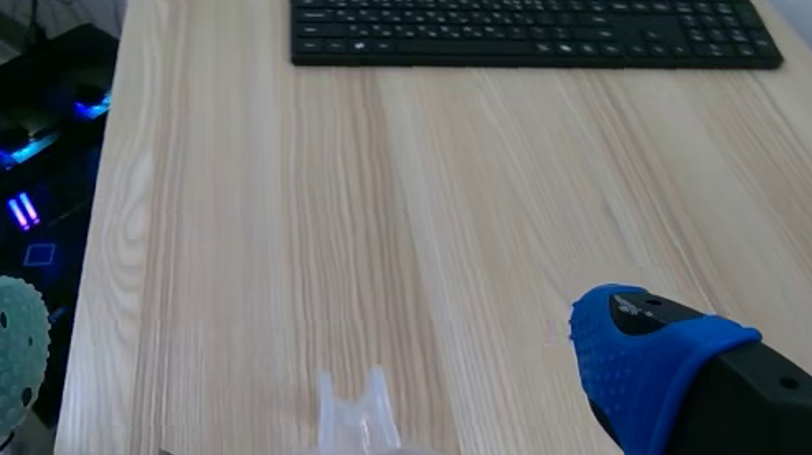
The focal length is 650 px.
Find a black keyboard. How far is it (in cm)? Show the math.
Location: (535, 20)
Edges: (289, 18), (764, 22)
Size in pixels = √((764 − 289)² + (22 − 18)²) = 475 px
True size ≈ 41.6 cm
Depth = focal length × true size ÷ size in pixels = 650 × 41.6 ÷ 475 = 56.9 cm
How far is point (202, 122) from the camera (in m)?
0.467
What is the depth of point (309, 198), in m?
0.428
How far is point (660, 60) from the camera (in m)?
0.532
